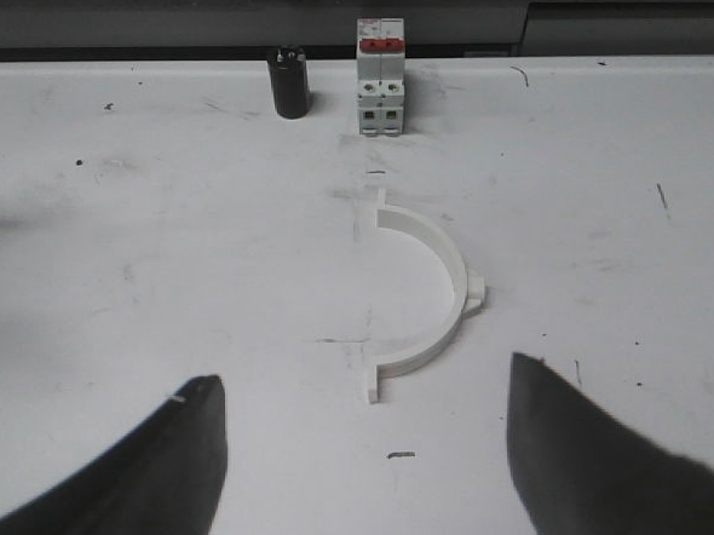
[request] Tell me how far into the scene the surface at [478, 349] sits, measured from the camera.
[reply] 37.5 cm
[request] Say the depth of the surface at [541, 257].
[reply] 41.0 cm
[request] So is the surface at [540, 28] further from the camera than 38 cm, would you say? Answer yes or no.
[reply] yes
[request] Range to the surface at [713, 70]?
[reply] 50.6 cm
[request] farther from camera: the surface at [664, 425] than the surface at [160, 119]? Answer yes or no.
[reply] no
